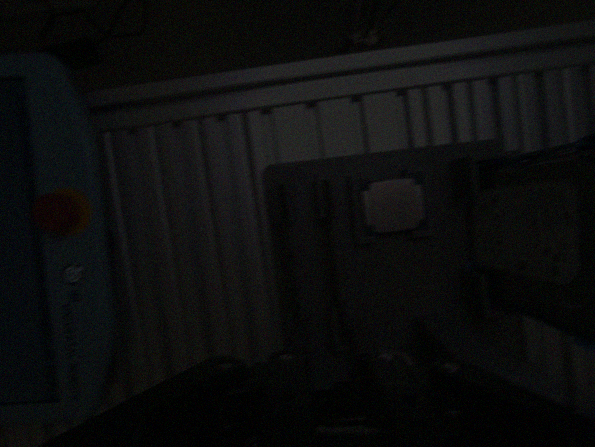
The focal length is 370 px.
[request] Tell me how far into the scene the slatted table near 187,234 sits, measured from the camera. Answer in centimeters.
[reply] 33.0 centimetres
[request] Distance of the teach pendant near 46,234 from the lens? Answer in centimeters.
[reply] 28.7 centimetres
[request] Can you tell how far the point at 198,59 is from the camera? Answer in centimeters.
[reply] 116.5 centimetres
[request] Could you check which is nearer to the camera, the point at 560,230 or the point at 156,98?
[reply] the point at 560,230
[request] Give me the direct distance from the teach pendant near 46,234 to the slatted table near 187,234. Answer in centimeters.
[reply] 10.8 centimetres
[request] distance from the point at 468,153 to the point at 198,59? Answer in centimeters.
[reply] 107.9 centimetres
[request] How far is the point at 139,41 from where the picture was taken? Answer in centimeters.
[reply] 117.0 centimetres
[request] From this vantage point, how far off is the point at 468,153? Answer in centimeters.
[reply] 31.4 centimetres
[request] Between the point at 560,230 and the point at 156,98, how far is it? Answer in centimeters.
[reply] 32.0 centimetres
